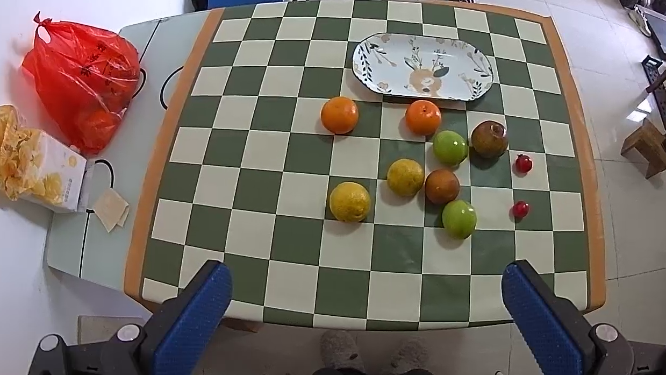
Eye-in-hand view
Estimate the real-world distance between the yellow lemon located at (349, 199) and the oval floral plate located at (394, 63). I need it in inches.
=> 11.9 inches
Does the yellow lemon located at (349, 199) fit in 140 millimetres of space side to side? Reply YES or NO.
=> YES
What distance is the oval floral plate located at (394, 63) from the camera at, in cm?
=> 62.6 centimetres
